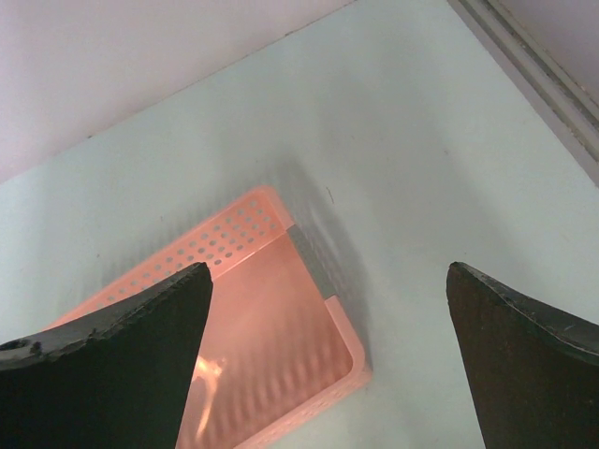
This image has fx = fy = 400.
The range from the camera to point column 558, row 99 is 414 millimeters.
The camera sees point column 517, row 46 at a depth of 472 millimeters.
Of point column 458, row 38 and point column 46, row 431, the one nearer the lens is point column 46, row 431.
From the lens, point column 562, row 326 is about 82 millimeters away.
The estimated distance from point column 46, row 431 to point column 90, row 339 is 18 millimeters.
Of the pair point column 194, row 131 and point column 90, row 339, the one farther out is point column 194, row 131.
